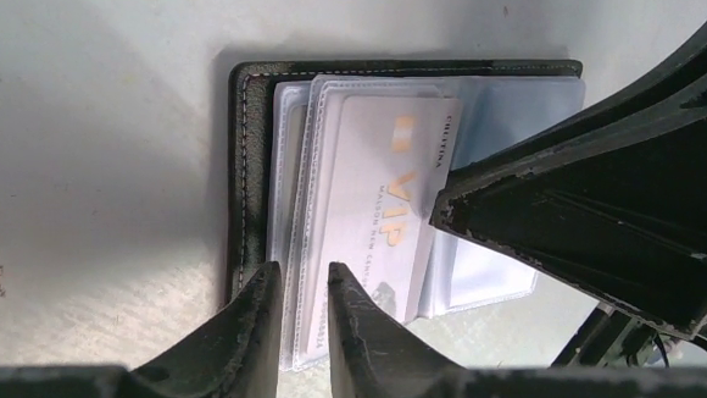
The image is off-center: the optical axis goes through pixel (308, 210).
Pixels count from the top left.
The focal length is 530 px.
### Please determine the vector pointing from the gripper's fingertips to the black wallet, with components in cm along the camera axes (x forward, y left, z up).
(-1.0, 1.2, 5.3)

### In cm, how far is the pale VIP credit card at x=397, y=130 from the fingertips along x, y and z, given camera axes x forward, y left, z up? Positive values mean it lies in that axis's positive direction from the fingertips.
(1.2, -2.9, 4.3)

